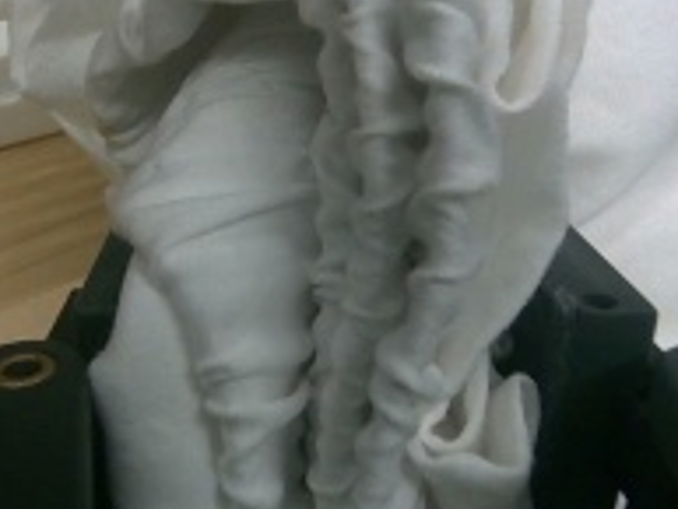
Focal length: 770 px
Judging by eye, pixel (447, 128) is 6.5 centimetres from the camera.
Judging by eye, pixel (265, 205) is 7.9 centimetres from the camera.
Judging by eye, pixel (634, 75) is 11.3 centimetres from the camera.
